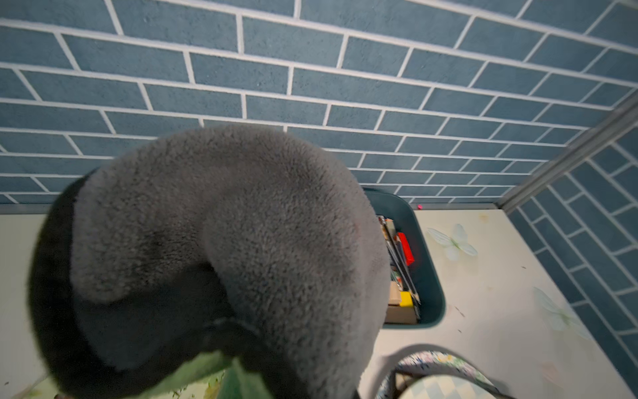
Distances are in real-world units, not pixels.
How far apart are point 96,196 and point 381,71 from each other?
0.330 metres

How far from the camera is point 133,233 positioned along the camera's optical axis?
67 millimetres

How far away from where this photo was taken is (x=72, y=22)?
0.710 ft

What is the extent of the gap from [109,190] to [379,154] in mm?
421

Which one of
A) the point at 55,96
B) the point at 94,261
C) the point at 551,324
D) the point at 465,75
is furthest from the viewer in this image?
the point at 551,324

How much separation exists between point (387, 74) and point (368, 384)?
420mm

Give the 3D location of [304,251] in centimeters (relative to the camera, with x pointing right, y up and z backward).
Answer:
(-0.2, -1.2, -6.8)

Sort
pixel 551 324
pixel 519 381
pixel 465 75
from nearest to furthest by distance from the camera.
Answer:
pixel 465 75, pixel 519 381, pixel 551 324

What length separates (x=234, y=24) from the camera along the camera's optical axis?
0.754ft

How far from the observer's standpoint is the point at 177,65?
256mm

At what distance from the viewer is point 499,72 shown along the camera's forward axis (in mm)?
324

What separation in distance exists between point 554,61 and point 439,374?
0.466 meters

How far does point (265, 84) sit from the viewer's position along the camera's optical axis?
0.931ft

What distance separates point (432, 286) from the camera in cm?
38.2

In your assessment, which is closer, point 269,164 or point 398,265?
point 269,164

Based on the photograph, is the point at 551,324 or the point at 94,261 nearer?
the point at 94,261

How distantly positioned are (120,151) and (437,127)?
20.46 inches

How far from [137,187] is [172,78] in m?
0.272

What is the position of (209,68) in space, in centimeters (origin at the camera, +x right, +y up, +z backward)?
(-12.2, 15.6, -26.2)

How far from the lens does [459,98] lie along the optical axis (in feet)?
1.158

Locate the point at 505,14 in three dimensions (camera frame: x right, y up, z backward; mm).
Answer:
(230, 219, -266)

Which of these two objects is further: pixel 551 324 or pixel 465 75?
pixel 551 324

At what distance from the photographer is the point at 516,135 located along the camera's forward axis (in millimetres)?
434
